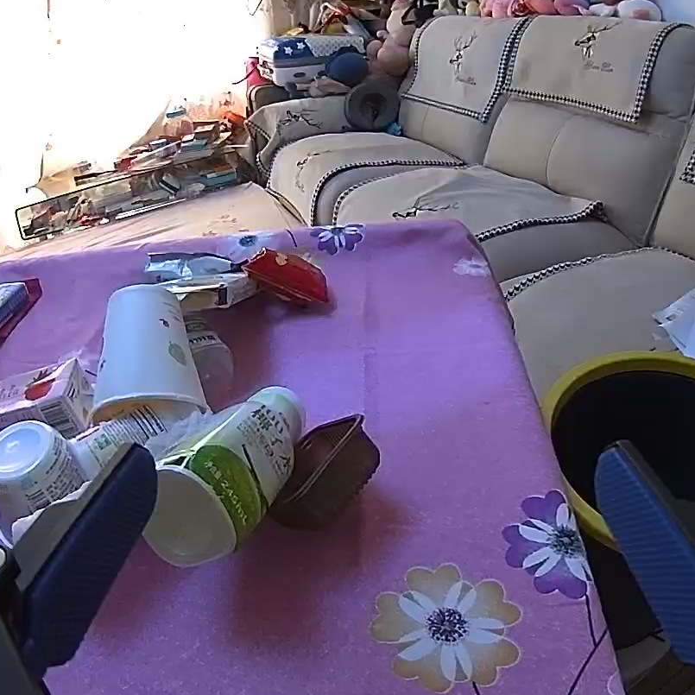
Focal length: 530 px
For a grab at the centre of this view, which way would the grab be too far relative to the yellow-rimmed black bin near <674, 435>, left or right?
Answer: left
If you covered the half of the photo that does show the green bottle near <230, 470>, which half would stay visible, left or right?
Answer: right
